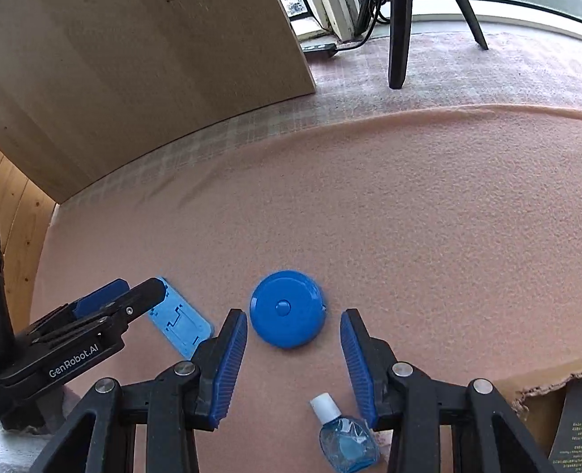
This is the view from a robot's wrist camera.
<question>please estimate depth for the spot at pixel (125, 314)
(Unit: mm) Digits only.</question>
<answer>145</answer>
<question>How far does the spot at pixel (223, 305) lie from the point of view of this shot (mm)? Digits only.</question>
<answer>200</answer>
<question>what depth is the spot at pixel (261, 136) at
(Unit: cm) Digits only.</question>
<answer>25.2</answer>
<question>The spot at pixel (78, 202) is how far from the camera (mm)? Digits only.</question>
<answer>383</answer>
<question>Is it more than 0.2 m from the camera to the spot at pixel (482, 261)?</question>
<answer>no</answer>
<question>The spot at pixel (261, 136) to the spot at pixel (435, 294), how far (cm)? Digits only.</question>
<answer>20.3</answer>
